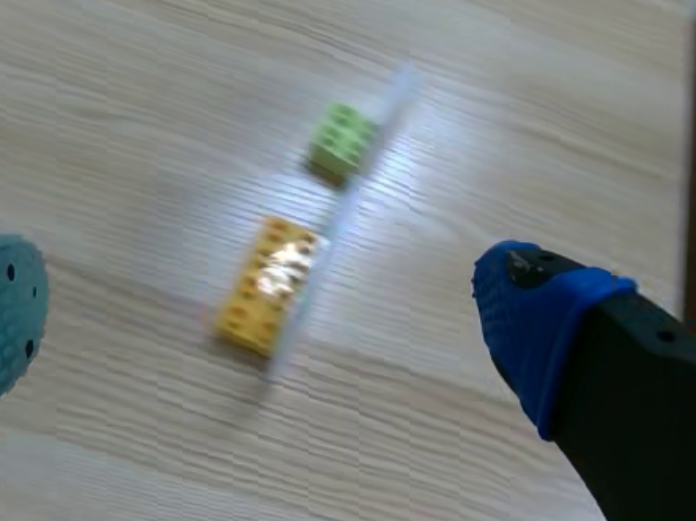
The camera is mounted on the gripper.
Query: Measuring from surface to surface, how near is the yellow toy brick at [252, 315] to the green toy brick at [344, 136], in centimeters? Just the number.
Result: 4.0
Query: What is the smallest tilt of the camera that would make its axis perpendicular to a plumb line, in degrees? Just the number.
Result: 67
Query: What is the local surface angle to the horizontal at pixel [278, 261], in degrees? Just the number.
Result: 4
